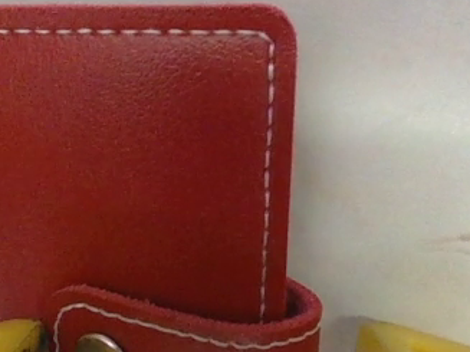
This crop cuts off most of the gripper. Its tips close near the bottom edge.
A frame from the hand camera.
(1) In the wrist view, how should the gripper be shifted to sit in line with the red wallet located at (104, 145)? Report lengths in cm.
Solution: 1.4 cm left / 3.7 cm up.
